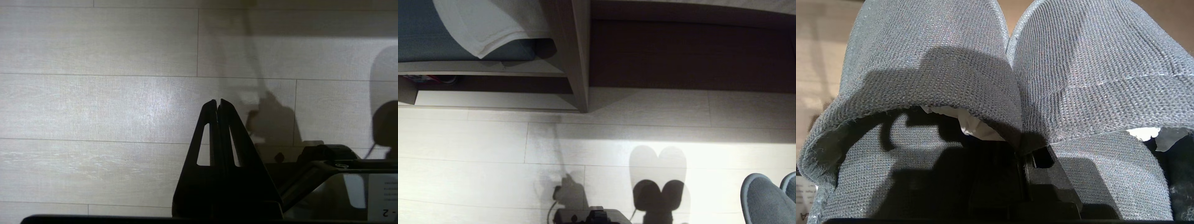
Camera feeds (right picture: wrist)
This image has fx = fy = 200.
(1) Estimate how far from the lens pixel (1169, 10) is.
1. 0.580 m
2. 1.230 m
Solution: 1.
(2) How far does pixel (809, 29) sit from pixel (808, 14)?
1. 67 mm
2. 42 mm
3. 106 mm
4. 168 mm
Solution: 2.
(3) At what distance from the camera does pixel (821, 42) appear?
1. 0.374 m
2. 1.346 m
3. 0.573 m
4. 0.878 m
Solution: 3.
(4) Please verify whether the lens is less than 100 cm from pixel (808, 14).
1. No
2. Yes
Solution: 2.
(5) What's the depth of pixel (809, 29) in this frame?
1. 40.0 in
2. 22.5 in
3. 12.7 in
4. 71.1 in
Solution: 2.
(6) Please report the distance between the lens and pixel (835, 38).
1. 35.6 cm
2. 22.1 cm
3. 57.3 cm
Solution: 3.
